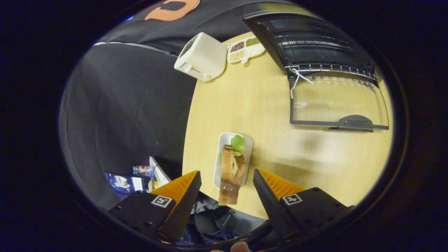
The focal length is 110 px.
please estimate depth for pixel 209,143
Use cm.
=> 37 cm
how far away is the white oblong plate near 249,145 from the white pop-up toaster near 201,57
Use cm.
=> 32 cm
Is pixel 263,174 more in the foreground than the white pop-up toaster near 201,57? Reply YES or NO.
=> YES
